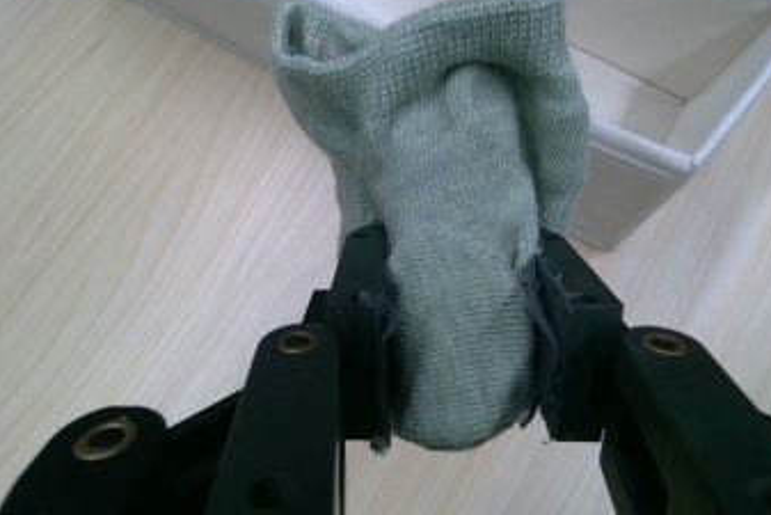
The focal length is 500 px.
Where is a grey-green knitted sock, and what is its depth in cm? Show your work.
Pixel: (438, 101)
Endpoints: (414, 17), (507, 425)
Size in the image = sqrt((507 - 414)**2 + (425 - 17)**2) = 418 px
Real size ~ 7.5 cm
Depth = focal length * real size / size in the image = 500 * 7.5 / 418 = 9.0 cm
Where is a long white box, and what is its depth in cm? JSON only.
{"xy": [680, 28], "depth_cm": 24.1}
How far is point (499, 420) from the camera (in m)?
0.09
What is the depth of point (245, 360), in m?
0.28
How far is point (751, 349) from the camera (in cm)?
25.4
